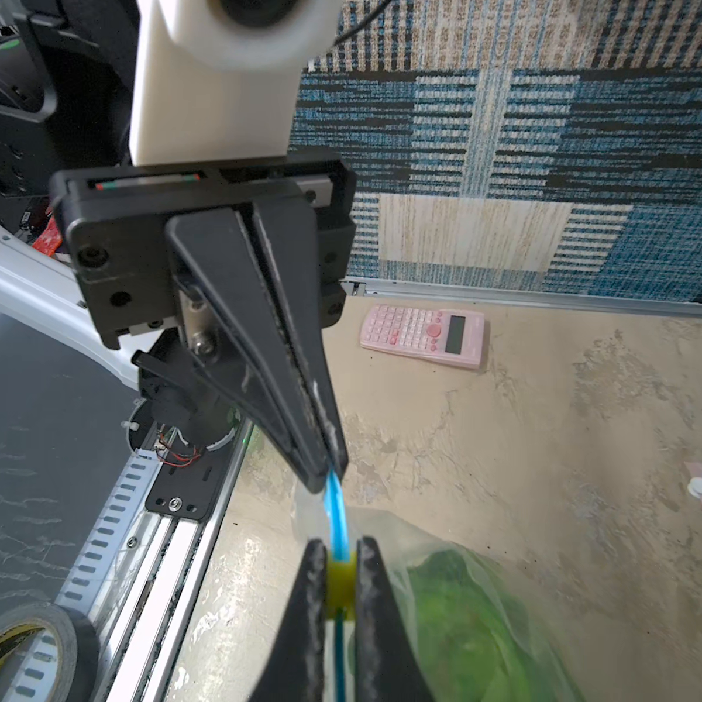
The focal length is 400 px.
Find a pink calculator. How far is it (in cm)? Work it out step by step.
Position in the image: (435, 334)
Opposite edges: (362, 327), (482, 341)
Apparent size = √((482 − 362)² + (341 − 327)²) = 121 px
True size ≈ 15.5 cm
Depth = focal length × true size ÷ apparent size = 400 × 15.5 ÷ 121 = 51.2 cm
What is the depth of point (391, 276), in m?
0.66
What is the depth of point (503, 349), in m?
0.51
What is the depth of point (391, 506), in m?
0.40
